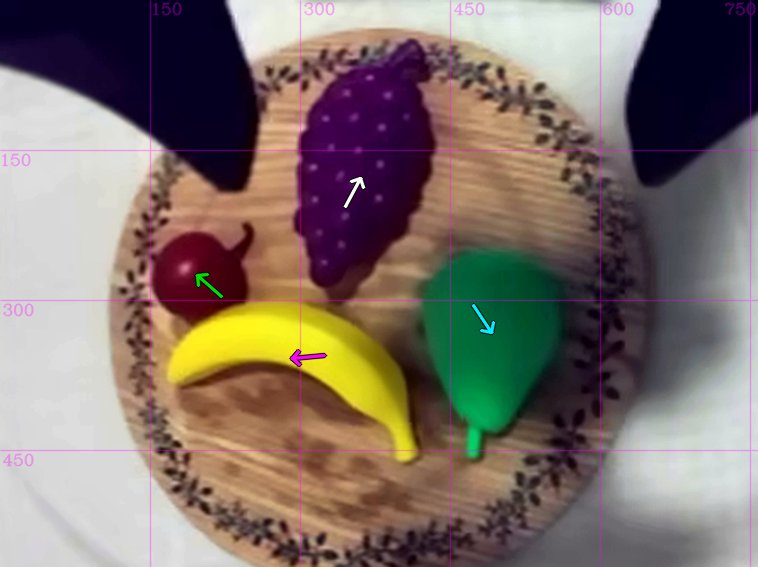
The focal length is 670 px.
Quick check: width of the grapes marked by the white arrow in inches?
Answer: 2.6 in
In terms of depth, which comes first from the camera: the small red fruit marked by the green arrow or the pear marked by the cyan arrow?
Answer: The pear
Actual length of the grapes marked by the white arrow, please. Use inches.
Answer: 4.4 in
